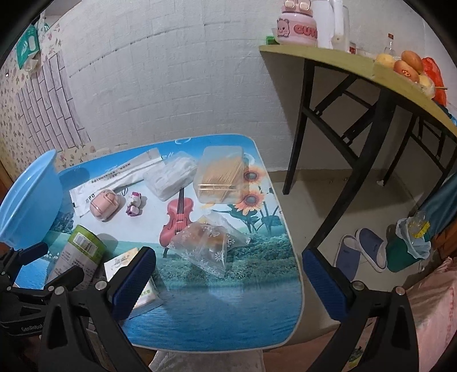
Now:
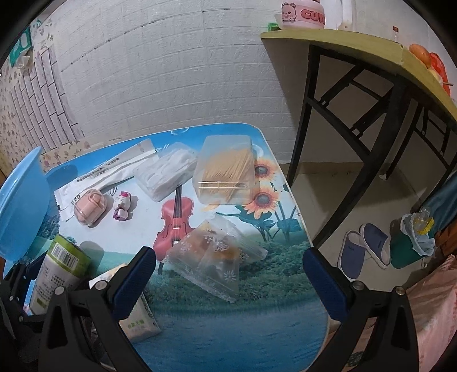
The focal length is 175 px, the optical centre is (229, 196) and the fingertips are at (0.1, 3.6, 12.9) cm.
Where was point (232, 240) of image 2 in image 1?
[223, 229]
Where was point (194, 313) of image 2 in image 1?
[191, 288]
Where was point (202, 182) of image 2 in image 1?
[201, 185]
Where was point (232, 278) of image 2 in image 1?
[221, 257]
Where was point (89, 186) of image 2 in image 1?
[103, 187]
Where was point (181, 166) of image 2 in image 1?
[184, 171]
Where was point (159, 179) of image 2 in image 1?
[165, 182]
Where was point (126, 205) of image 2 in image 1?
[137, 203]
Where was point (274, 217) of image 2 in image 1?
[259, 214]
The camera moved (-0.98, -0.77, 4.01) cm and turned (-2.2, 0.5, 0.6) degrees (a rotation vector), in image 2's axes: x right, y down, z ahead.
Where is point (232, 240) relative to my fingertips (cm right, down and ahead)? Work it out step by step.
In image 1: (223, 229)
Lens distortion: small
Corrected for the turn = (223, 229) rotated by (2.2, -0.5, -0.6) degrees = (222, 222)
Parallax in y = 222 − 240 = -18 px
Pixels from centre = 222 − 196 = 26 px
Depth = (focal length × move down − pixels from centre × move ahead) / parallax = (175 × (-0.77) − 26 × 4.01) / (-18) = (-134.75 − 104.26) / (-18) = -239.01 / (-18) = 13.3 cm
Right of the camera = (x − centre x) × depth / focal length = (232 − 229) × 13.3 / 175 = 0.2 cm
Down from the camera = (y − centre y) × depth / focal length = (240 − 196) × 13.3 / 175 = 3.3 cm
From the fingertips = (right, down, depth) − fingertips = (0.2, 3.3, 13.3) − (0.1, 3.6, 12.9) = (0.1, -0.3, 0.4) cm
Would closing now pinch that exact spot? yes
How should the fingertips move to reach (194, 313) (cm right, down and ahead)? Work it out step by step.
In image 1: (191, 288)
Lens distortion: too large to triangulate
Depth ≈ 11.1 cm
Right of the camera ≈ -2.7 cm
Down from the camera ≈ 9.1 cm
From the fingertips = (right, down, depth) − fingertips = (-2.7, 9.1, 11.1) − (0.1, 3.6, 12.9) = (-2.8, 5.5, -1.8) cm
Would closing now pinch that exact spot? no
